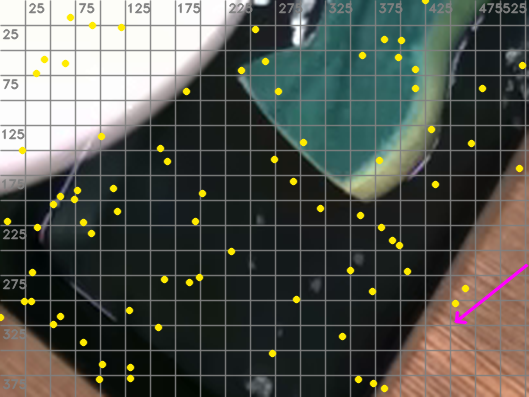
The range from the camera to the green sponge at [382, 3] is 12.7 in.
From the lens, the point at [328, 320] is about 12.6 in away.
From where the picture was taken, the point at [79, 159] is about 15.1 in away.
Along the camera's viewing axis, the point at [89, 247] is 14.9 in out.
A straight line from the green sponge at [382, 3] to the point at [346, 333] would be 5.0 in long.
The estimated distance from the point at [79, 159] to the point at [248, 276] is 3.8 in.
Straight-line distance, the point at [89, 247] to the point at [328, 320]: 4.5 in.
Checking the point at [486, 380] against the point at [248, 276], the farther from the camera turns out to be the point at [248, 276].
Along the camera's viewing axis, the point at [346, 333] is 12.5 in out.
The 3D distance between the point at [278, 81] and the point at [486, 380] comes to 5.6 in.
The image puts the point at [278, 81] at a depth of 13.5 in.
